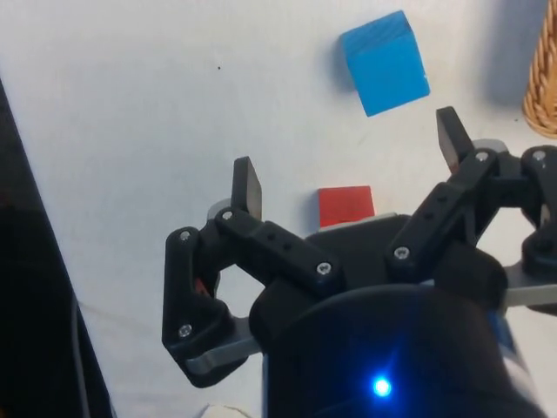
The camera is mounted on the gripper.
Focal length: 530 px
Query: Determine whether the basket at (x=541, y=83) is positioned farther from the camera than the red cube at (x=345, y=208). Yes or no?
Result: No
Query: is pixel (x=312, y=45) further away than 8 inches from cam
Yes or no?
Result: Yes
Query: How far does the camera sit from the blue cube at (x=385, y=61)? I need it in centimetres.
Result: 37.3
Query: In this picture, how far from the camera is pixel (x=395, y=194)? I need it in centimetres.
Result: 50.8
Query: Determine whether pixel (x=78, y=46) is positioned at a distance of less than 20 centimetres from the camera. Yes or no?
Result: No
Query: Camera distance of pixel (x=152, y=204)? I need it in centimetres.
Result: 52.6
